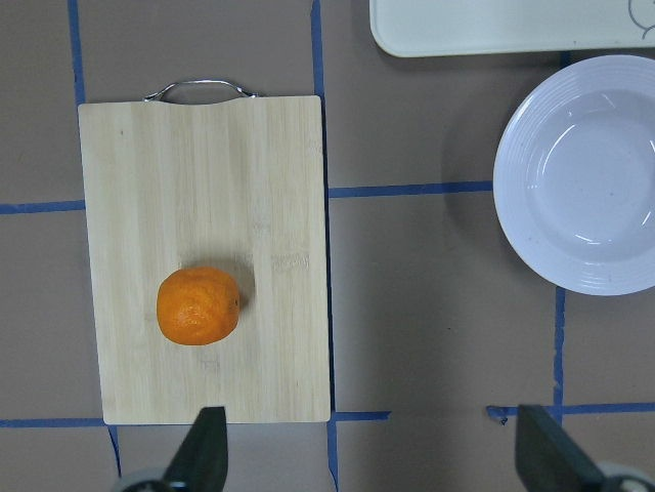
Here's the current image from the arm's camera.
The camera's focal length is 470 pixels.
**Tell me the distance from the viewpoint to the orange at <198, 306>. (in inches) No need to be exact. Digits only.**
17

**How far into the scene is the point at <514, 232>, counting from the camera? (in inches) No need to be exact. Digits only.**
18

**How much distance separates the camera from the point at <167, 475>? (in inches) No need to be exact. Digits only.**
4

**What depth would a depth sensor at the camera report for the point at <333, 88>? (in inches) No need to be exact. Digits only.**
18

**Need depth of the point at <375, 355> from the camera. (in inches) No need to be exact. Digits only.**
20

